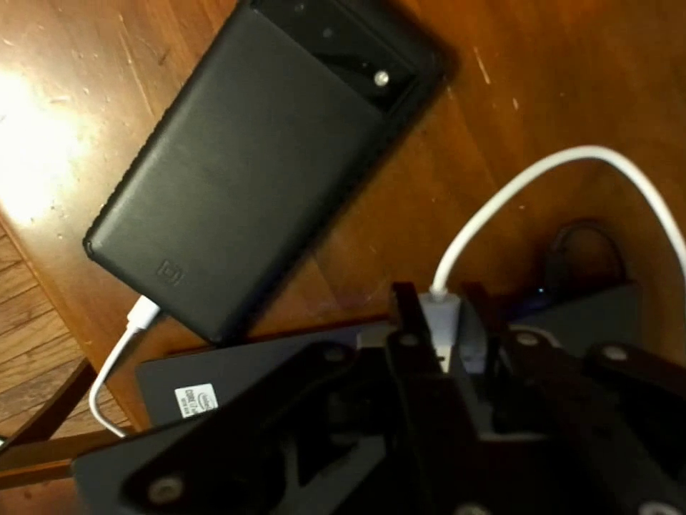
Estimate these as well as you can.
Depth to the white plug at (x=143, y=313), please.
(A) 51.6 centimetres
(B) 111.6 centimetres
(C) 241.3 centimetres
(D) 23.9 centimetres
=> D
Between the spot at (x=421, y=315) and the spot at (x=524, y=25), what's closest to the camera?
(A) the spot at (x=524, y=25)
(B) the spot at (x=421, y=315)
=> B
The spot at (x=284, y=296) vs the spot at (x=585, y=317): is the first one nearer the camera?
(A) Yes
(B) No
=> B
Range to the black phone at (x=254, y=172)?
(A) 14.5 centimetres
(B) 21.7 centimetres
=> B
